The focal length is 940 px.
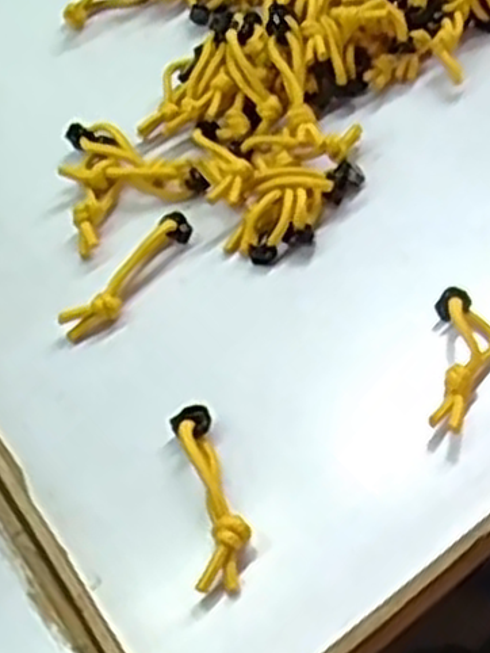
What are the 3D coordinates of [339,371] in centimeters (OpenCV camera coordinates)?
(3.4, 1.6, 33.7)

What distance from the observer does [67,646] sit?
292 millimetres

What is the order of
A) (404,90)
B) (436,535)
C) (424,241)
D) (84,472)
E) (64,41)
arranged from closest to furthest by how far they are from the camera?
(436,535) < (84,472) < (424,241) < (404,90) < (64,41)

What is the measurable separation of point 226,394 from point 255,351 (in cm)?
2.1

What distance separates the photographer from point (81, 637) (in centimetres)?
29.3

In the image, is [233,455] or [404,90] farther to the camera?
[404,90]

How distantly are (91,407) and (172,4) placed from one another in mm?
237

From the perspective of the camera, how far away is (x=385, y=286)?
1.178 feet

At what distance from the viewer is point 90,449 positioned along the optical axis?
327 mm

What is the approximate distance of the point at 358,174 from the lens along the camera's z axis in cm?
38.6

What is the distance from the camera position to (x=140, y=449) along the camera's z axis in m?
0.32

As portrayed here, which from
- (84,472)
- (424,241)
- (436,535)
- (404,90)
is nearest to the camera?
(436,535)

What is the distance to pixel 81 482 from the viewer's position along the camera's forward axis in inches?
12.60

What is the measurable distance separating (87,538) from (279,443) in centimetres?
6.7

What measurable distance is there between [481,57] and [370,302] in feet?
0.50

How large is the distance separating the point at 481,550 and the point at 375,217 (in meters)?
0.14

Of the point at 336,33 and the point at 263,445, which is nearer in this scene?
the point at 263,445

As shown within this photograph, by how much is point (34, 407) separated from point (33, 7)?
24.6cm

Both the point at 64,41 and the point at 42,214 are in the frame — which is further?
the point at 64,41

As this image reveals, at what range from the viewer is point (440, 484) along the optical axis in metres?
0.30

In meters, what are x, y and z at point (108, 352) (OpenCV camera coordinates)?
(-0.049, 0.009, 0.348)

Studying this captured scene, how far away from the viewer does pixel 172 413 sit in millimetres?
324

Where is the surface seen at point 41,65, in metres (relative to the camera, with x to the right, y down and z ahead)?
(-0.099, -0.127, 0.455)
